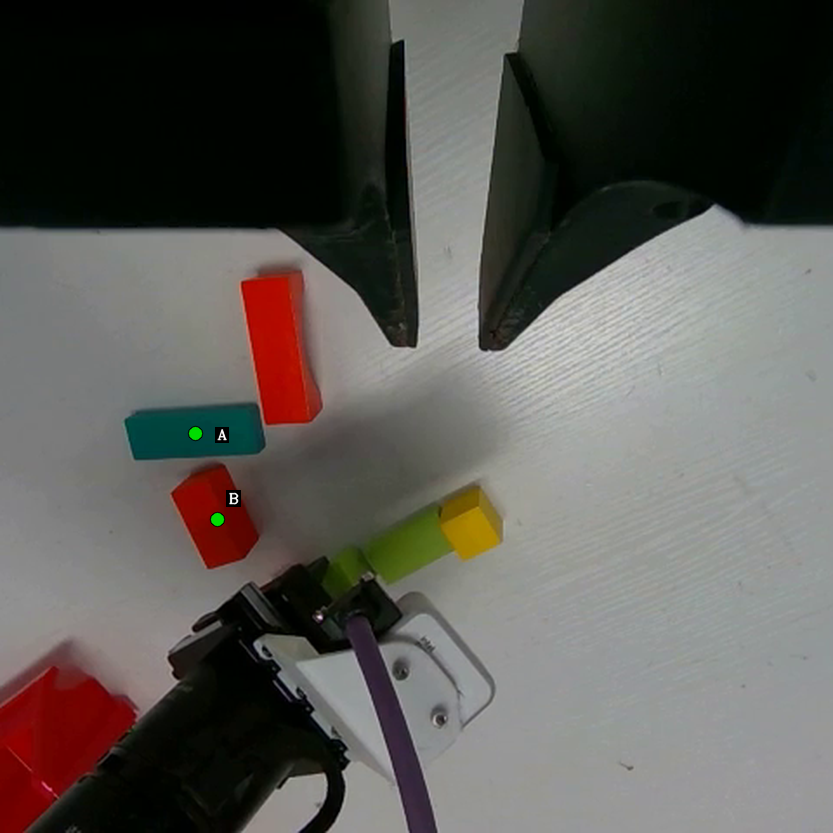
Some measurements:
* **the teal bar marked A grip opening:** 0.03 m
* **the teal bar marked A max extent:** 0.08 m
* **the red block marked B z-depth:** 0.38 m
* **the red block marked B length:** 0.05 m
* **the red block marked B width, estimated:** 0.03 m
